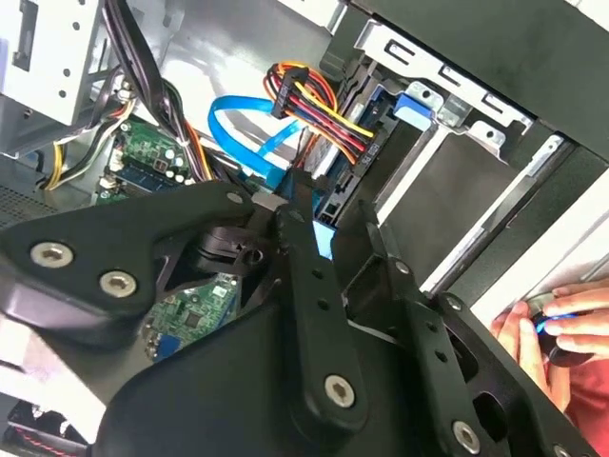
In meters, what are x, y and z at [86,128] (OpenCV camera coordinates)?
(-0.148, -0.067, 0.255)

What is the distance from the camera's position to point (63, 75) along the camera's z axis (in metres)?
0.16

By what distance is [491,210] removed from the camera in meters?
0.18

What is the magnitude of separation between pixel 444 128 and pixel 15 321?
17.0cm

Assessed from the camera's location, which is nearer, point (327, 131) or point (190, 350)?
point (190, 350)

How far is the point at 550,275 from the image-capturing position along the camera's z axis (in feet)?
1.30

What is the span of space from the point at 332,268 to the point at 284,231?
1.7 cm

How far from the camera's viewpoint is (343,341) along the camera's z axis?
74 millimetres

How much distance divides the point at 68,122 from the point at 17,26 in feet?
0.13

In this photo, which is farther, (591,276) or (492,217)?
(591,276)

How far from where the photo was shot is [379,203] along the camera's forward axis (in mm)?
196

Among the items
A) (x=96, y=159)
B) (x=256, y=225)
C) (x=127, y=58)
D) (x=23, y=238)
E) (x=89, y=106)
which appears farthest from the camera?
(x=96, y=159)

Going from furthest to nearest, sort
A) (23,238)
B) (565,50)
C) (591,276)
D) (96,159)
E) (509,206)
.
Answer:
(591,276) > (96,159) > (509,206) > (565,50) > (23,238)

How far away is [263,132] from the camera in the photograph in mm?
338

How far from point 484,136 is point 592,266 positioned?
319 mm

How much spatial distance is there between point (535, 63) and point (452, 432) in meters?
0.14

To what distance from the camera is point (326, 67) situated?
0.494ft

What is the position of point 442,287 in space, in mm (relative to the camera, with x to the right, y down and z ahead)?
(73, 32, 197)

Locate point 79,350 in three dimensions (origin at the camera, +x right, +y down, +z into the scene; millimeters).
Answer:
(-37, 21, 63)

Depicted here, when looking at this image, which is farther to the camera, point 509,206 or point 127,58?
point 127,58

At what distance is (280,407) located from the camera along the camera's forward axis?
0.209 feet

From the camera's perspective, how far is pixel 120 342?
0.213 feet

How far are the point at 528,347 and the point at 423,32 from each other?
0.37 metres
